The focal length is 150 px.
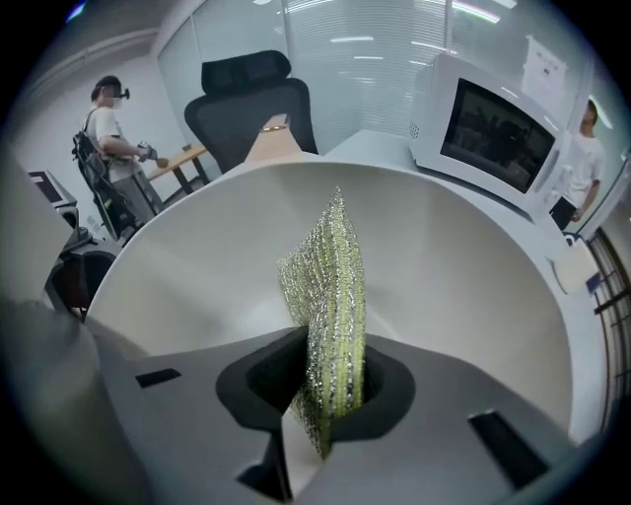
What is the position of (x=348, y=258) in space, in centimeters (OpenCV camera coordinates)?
(1.7, 0.4, 8.2)

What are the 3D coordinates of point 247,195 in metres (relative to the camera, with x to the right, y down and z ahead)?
(-0.058, -0.047, 0.114)

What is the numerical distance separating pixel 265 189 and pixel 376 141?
542 mm

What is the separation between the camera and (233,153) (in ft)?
1.544

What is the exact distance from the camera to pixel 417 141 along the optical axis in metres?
0.268

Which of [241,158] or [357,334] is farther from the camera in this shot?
[241,158]

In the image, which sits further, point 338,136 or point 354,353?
point 338,136

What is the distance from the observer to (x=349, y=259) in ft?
0.268

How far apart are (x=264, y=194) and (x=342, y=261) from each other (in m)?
0.088

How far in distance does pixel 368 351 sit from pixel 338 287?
3.5 centimetres

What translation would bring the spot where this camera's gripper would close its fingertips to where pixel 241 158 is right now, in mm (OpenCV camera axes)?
(-294, -424, 391)

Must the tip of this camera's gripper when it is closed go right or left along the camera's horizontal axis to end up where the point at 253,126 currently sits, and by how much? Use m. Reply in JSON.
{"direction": "left", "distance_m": 0.245}

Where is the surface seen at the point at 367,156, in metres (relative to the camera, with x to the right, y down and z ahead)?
(0.133, -0.256, 0.349)

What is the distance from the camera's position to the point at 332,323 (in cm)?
7.0

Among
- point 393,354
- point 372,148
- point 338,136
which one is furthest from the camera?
point 338,136

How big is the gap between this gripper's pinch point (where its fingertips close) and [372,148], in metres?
0.503

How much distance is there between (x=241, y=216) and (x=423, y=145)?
37.4 cm

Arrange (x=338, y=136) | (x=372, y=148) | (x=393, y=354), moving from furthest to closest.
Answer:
(x=338, y=136) > (x=372, y=148) > (x=393, y=354)

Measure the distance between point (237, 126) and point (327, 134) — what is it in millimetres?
947

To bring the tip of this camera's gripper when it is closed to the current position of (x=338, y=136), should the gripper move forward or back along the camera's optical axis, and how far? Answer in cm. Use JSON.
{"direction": "forward", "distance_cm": 97.3}

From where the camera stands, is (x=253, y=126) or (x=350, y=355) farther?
(x=253, y=126)

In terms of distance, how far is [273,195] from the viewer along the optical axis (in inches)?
4.73

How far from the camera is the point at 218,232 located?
4.54 inches

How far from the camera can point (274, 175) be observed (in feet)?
0.361

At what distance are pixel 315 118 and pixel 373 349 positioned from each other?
1.519 meters

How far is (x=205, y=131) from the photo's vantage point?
1.212ft

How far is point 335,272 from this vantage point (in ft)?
0.264
